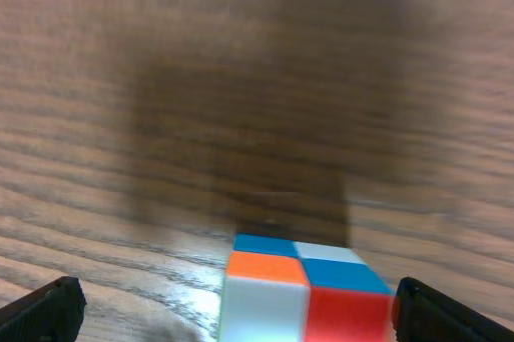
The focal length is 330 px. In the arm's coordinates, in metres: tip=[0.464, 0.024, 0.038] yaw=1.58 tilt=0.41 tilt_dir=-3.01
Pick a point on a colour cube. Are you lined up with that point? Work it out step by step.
Colour cube: pixel (306, 303)
Spot straight below the gripper: (228, 294)
Gap right in the picture ≈ 0.022 m
Gap up in the picture ≈ -0.002 m
Picture right, in the arm's axes = (cos(yaw), sin(yaw)) = (cos(1.58), sin(1.58)) = (-0.009, 1.000)
Picture up, in the arm's axes = (-sin(yaw), cos(yaw)) = (-1.000, -0.009)
Move = gap right × picture right + gap up × picture up = 0.022 × (-0.009, 1.000) + (-0.002) × (-1.000, -0.009) = (0.002, 0.022) m
New position = tip + move = (0.464, 0.024) + (0.002, 0.022) = (0.466, 0.046) m
Length of the move = √(0.002² + 0.022²) = 0.022 m
Lined up (within 0.02 m)? 0.022 ≥ 0.02, so no
